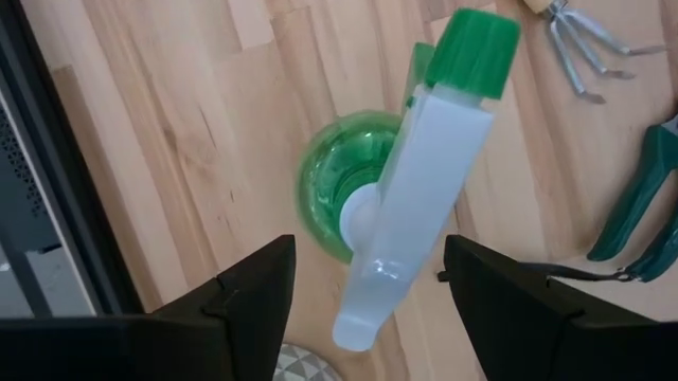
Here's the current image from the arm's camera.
Prompt: How far do I shift left or right to line up with the green nozzle cap at (469, 68) in cm? Positive means right.
Response: 1.4

Prompt: How far is the green nozzle cap at (469, 68) from me, looking through this camera in cm?
Response: 6.4

